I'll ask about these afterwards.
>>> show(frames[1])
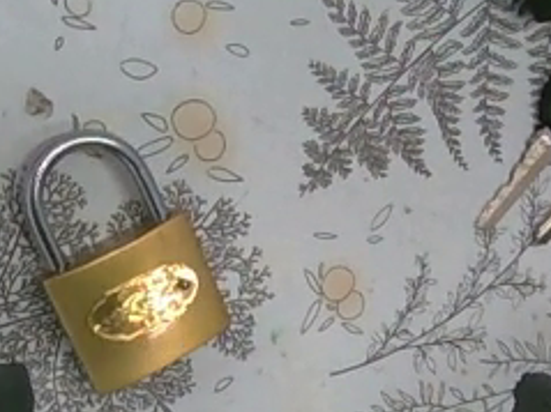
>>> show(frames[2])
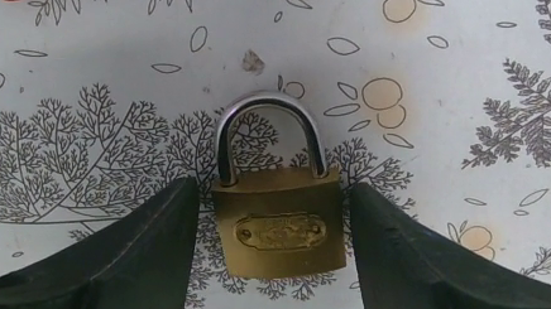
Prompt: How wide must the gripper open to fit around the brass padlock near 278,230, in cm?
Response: Probably around 3.6 cm.

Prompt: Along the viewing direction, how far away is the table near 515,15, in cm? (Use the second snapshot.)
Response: Around 13.0 cm.

